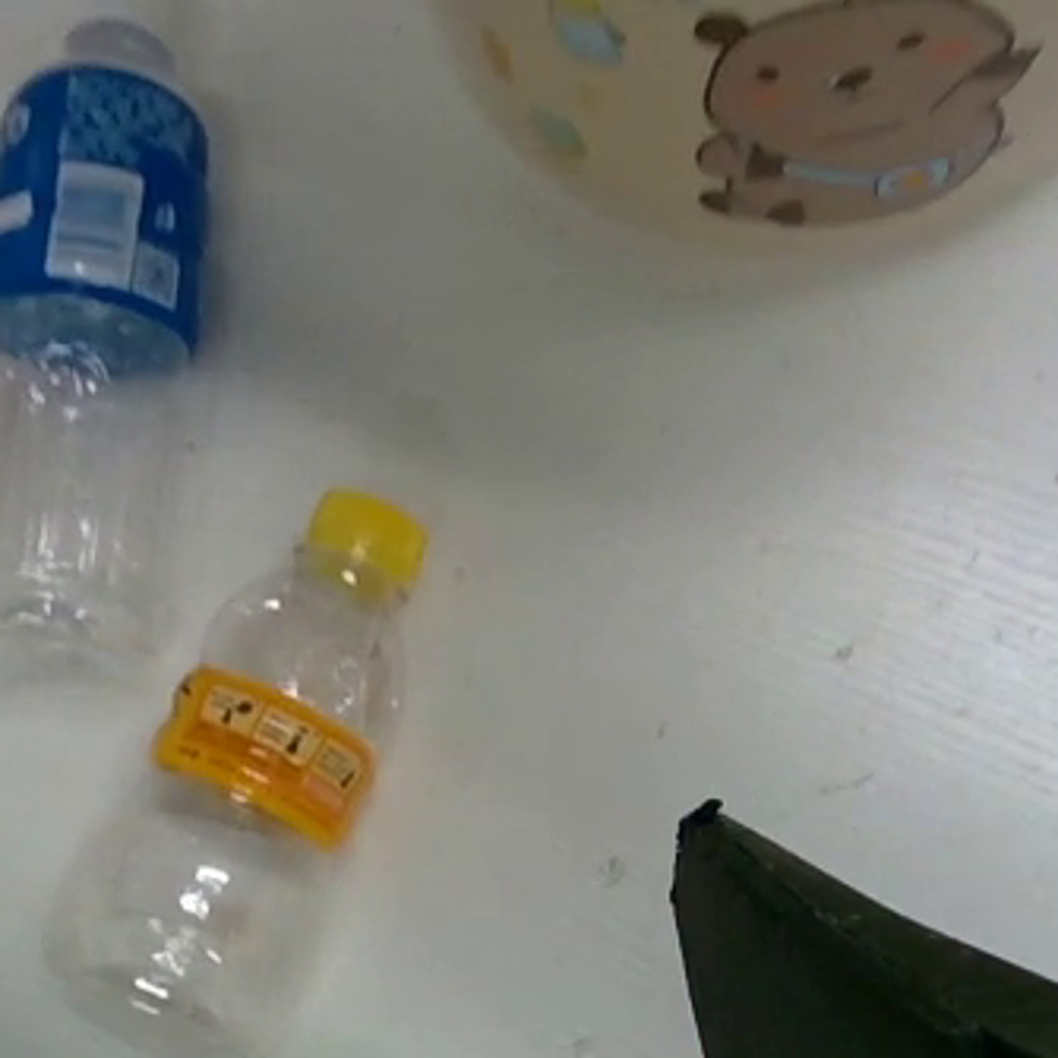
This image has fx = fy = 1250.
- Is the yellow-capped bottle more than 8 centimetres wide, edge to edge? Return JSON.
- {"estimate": false}
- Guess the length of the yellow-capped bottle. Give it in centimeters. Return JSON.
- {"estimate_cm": 16.5}
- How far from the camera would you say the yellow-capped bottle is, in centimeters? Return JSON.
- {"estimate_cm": 35.1}
